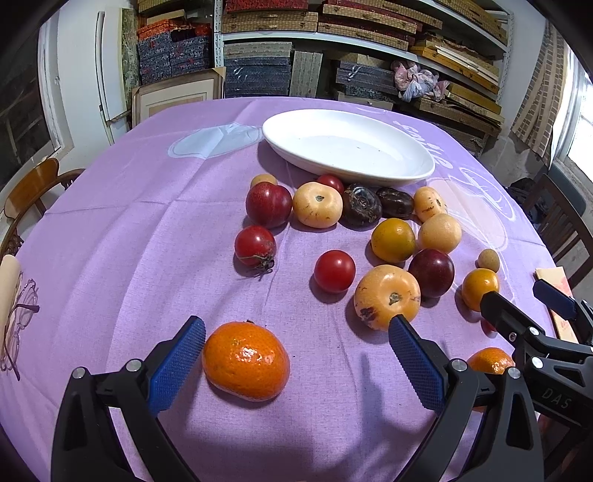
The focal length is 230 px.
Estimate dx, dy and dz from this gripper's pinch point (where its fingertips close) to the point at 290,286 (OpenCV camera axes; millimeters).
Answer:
(-6, -10, 40)

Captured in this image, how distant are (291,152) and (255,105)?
39.8cm

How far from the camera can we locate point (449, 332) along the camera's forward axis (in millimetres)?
150

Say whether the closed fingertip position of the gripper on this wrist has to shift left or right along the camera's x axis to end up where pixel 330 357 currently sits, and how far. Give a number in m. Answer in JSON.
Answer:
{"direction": "right", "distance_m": 0.021}

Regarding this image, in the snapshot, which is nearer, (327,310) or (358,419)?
(358,419)

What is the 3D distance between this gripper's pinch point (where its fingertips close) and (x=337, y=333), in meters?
0.038

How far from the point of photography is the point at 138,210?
218 millimetres

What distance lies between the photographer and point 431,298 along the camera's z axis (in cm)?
17.0

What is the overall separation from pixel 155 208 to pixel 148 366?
21.0 cm

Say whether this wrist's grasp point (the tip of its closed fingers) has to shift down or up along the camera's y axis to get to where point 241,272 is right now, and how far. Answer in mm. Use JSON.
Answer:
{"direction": "up", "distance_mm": 19}

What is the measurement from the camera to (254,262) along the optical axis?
16.3 cm

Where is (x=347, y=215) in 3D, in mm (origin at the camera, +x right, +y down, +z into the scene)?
(47, -35, 210)

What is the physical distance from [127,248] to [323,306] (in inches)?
7.62

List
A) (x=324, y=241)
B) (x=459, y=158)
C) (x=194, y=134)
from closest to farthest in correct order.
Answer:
(x=324, y=241)
(x=194, y=134)
(x=459, y=158)

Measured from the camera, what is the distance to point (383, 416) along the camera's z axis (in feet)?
0.359

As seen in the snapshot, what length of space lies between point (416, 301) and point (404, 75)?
148.6 centimetres

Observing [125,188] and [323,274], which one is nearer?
[323,274]

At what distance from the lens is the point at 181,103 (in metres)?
1.021

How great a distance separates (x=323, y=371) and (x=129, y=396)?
11.3cm

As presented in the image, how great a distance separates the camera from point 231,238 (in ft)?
0.646

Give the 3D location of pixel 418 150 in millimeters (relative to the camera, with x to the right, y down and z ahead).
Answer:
(199, -169, 311)

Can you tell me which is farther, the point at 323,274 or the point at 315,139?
the point at 315,139

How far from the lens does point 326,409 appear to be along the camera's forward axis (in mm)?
114

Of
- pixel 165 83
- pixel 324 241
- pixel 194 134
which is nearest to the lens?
pixel 324 241

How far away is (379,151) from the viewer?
1.087 feet

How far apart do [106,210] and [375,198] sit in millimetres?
327

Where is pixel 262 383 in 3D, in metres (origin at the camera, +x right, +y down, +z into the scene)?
(-0.016, 0.061, 0.093)
